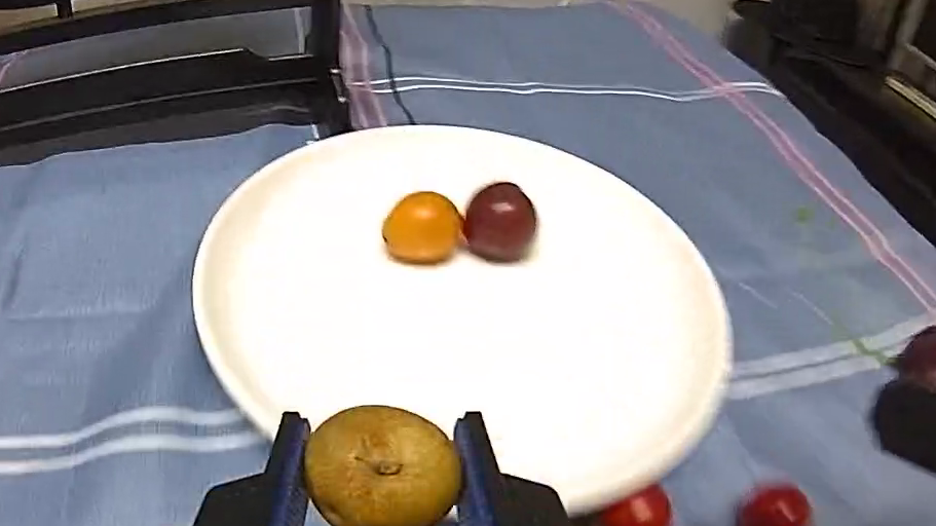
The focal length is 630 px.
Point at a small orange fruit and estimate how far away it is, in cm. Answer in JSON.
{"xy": [422, 226], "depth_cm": 31.4}
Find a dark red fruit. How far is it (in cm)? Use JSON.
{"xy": [502, 222], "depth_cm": 31.6}
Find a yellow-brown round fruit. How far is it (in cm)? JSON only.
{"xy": [380, 468], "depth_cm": 10.2}
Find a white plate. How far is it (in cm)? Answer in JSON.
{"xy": [347, 323], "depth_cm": 30.0}
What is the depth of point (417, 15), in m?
0.60
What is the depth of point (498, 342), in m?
0.30
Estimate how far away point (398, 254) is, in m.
0.32
